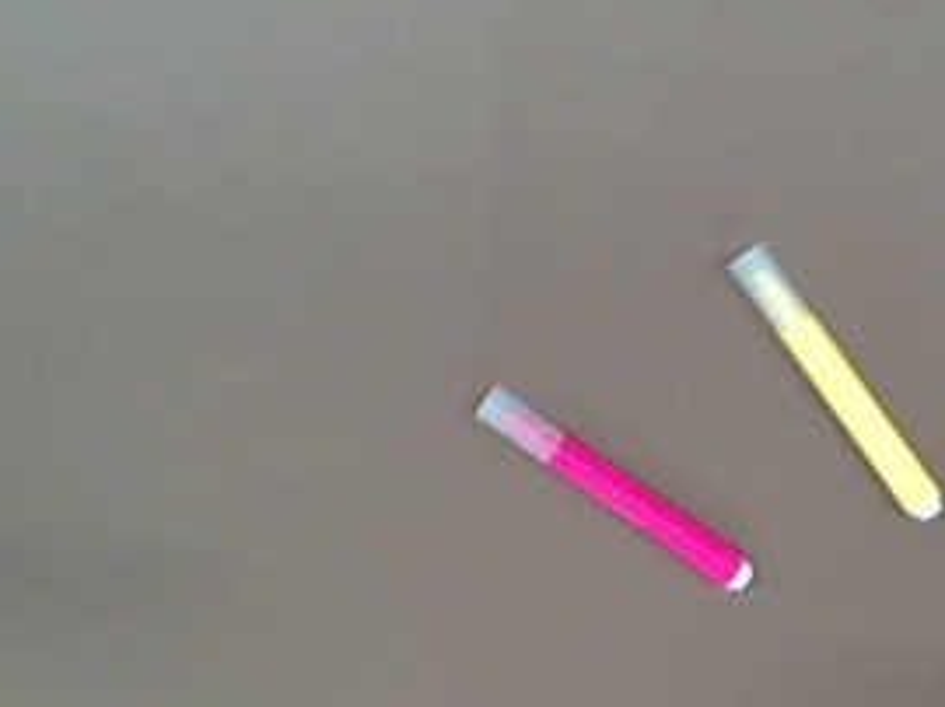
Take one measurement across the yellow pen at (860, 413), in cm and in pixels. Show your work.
Physical size ≈ 13.3 cm
Edge pixels: (744, 252), (934, 516)
Size in the image = sqrt((934 - 744)^2 + (516 - 252)^2) = 325 px
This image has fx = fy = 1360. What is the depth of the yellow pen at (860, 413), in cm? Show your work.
Depth = focal length * physical size / size in the image = 1360 * 13.3 / 325 = 55.7 cm
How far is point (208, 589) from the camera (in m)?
0.58
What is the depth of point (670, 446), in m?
0.56
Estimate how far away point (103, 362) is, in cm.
55.7
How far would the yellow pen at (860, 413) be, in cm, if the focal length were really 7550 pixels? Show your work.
Depth = focal length * physical size / size in the image = 7550 * 13.3 / 325 = 309.0 cm
